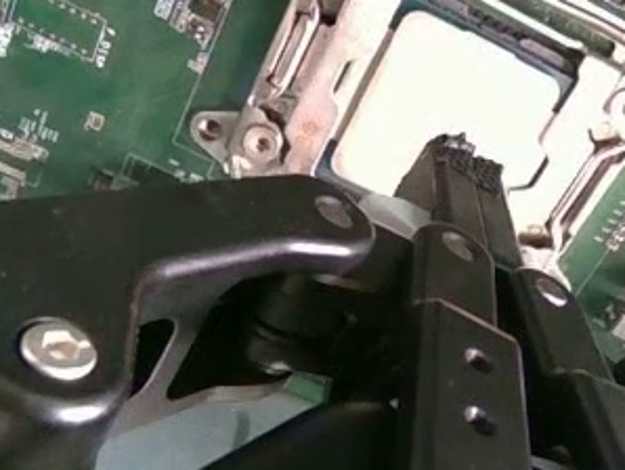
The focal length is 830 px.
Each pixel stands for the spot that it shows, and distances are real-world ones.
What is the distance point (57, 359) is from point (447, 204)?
90 mm

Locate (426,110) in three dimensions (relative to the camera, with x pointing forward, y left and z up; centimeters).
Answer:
(18.3, -2.5, 2.8)

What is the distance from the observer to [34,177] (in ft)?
0.698

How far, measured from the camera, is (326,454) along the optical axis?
0.082 metres

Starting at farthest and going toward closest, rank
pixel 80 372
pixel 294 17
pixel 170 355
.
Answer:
pixel 294 17
pixel 170 355
pixel 80 372

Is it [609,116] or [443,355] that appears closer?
[443,355]

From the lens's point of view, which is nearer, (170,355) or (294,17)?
(170,355)

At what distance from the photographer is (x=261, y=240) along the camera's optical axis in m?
0.103

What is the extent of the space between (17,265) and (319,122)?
0.113m

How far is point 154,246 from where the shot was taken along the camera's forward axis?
9.3 cm

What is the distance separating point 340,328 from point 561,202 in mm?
94

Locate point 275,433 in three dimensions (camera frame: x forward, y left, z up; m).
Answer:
(0.083, 0.004, -0.020)

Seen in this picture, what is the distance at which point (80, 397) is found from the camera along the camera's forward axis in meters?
0.071

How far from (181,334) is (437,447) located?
0.121 ft

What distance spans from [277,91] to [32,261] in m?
0.111

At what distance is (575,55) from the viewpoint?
0.176 metres

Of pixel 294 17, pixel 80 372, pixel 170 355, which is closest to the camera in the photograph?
pixel 80 372

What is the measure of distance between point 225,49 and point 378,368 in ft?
0.349

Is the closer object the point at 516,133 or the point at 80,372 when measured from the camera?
the point at 80,372

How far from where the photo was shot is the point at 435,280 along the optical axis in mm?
113

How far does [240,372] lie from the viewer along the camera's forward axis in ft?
0.367

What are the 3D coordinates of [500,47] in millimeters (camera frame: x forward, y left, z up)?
(174, -40, 40)

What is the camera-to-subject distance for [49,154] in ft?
0.686
